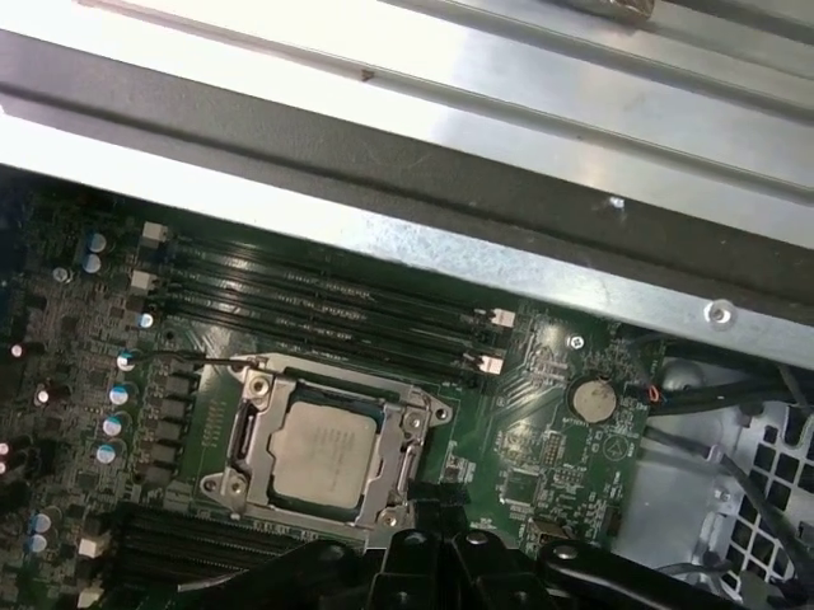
Before I do anything, I need to know how wide the cpu is. Measure in centimeters. Leave out the unit.
4.5

